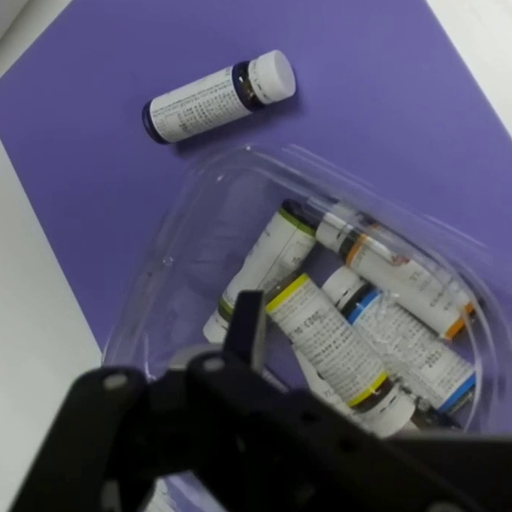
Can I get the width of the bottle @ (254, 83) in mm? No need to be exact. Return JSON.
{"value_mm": 24}

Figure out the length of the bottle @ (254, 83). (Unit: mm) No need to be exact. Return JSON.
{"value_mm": 83}

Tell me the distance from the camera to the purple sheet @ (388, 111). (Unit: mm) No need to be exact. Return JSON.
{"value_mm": 258}

